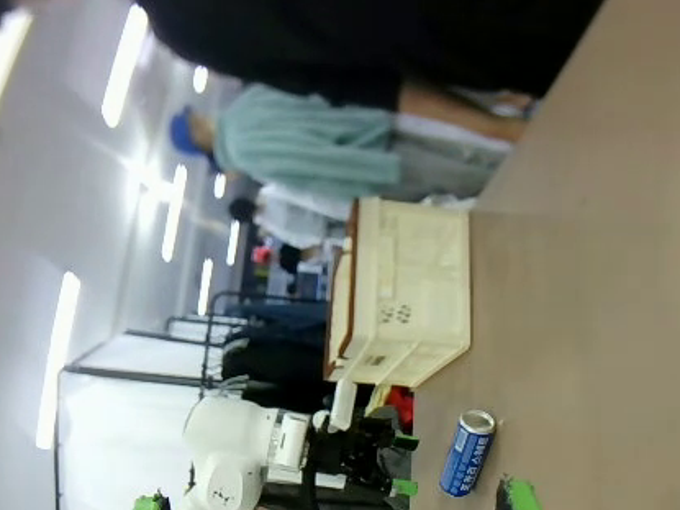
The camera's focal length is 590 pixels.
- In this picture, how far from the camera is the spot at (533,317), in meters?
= 0.725
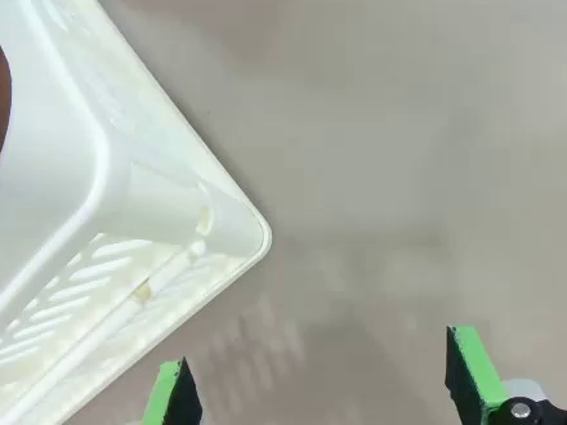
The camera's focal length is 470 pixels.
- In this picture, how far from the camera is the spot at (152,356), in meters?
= 0.262
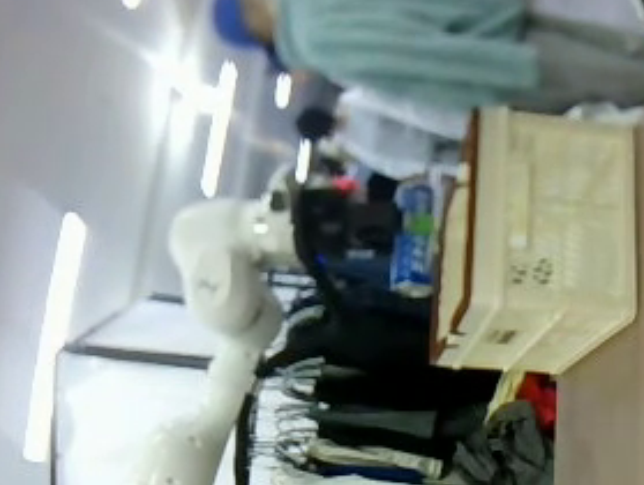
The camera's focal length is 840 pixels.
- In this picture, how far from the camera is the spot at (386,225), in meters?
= 1.126
